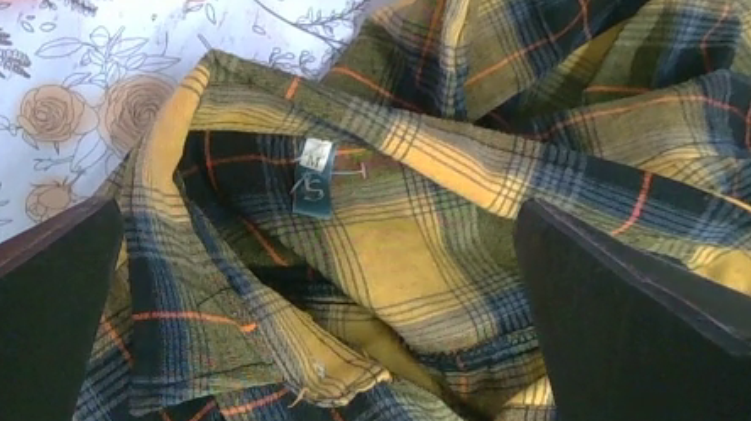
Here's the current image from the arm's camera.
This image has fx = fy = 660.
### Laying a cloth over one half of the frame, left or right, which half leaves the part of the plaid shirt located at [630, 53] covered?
Right.

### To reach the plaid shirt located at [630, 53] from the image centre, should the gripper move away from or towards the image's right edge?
Towards.

